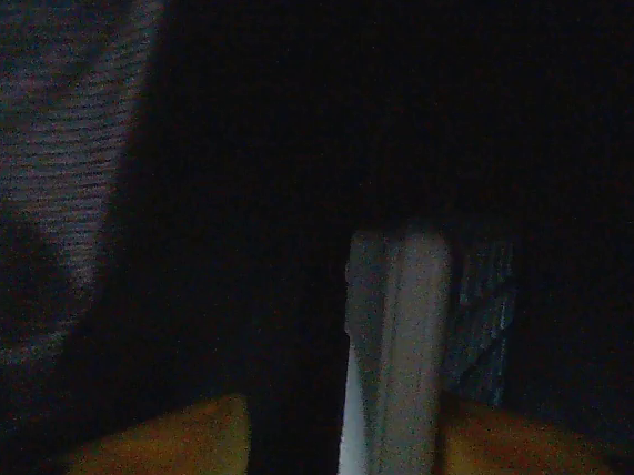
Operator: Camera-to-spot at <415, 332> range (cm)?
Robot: About 6.7 cm
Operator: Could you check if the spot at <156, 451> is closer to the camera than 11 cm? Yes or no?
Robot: Yes
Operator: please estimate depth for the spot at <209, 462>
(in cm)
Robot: About 7.2 cm
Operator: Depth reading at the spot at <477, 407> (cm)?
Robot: About 7.9 cm
